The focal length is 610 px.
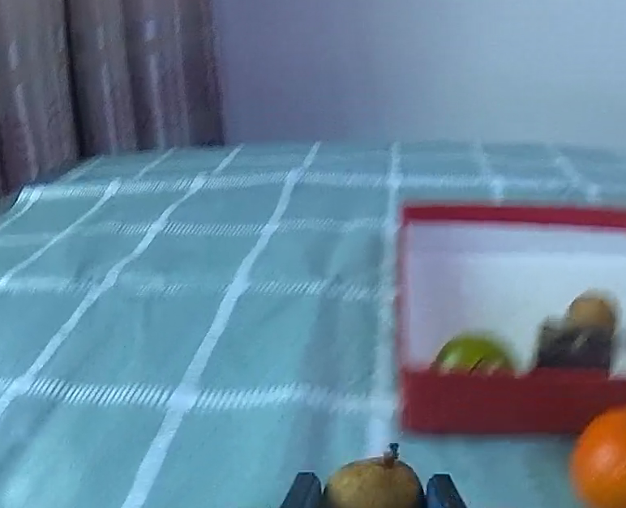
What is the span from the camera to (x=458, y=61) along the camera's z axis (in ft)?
3.719

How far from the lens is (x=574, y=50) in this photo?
103.6 centimetres

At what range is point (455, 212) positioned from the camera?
375mm

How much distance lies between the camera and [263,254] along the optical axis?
0.395 metres

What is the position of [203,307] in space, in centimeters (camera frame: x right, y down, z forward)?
(-6.2, 2.9, 33.5)

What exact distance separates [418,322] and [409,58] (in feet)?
3.204

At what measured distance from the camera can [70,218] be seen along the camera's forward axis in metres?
0.504

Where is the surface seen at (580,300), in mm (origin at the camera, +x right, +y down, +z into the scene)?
(128, 20, 270)

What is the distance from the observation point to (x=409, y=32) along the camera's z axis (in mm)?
1148

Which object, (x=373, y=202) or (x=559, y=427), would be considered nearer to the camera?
(x=559, y=427)

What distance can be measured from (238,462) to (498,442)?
100 millimetres

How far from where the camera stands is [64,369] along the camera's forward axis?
28.4 centimetres

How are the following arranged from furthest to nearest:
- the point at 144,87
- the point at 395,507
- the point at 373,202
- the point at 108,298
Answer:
1. the point at 144,87
2. the point at 373,202
3. the point at 108,298
4. the point at 395,507

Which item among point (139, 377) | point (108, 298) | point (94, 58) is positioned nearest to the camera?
point (139, 377)

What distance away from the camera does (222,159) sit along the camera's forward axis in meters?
0.650

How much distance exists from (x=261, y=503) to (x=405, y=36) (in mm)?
1110

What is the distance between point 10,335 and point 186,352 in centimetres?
11.8

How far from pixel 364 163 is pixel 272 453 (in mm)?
416

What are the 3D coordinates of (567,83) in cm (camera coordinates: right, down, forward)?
(47.7, -34.4, 106.5)

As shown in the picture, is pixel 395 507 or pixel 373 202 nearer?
pixel 395 507

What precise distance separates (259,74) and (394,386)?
1.149m

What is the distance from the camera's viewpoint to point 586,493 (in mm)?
174

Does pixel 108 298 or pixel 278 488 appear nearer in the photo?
pixel 278 488
